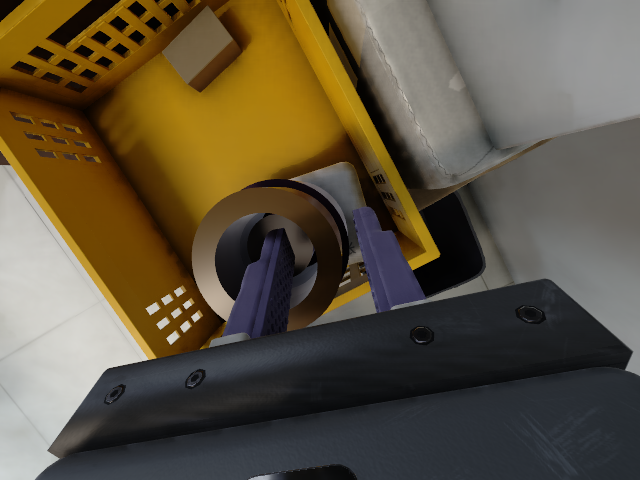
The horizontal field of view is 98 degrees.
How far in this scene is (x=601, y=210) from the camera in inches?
16.87

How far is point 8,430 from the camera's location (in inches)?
45.53

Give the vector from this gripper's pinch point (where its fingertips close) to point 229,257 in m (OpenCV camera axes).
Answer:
(-0.053, 0.013, 0.007)

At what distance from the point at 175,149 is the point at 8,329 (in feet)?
4.431

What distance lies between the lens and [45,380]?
3.589 ft

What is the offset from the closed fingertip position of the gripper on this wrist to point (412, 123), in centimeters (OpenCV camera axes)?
(5.1, -6.3, 0.7)

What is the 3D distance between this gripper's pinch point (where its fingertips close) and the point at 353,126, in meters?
0.114

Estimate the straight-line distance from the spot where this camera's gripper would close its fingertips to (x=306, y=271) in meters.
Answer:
0.077

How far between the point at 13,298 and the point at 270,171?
1.340 metres

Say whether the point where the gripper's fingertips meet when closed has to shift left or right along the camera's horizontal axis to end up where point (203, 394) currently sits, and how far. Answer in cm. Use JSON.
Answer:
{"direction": "left", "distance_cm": 2.6}

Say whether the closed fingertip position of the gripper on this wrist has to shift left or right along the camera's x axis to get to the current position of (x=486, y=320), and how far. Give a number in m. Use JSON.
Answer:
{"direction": "right", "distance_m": 0.032}

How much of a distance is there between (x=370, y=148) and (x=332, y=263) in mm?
103

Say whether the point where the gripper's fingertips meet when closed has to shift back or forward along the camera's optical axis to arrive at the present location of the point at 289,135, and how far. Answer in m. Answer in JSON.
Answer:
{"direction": "forward", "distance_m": 0.137}

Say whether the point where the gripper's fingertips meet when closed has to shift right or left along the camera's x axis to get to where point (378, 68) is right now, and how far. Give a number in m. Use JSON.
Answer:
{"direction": "right", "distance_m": 0.033}

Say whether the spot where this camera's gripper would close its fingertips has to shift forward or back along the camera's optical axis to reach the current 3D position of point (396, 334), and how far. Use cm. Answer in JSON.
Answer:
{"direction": "back", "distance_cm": 9.4}

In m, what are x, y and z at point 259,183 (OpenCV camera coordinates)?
(-0.036, -0.034, 0.167)

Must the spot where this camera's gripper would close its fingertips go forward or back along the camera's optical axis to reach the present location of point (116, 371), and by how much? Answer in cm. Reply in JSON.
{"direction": "back", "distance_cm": 8.1}

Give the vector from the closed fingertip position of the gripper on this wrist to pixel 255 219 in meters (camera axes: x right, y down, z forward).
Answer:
(-0.050, -0.012, 0.057)

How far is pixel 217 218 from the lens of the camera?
5.37 inches

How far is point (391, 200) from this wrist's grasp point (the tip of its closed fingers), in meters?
0.107
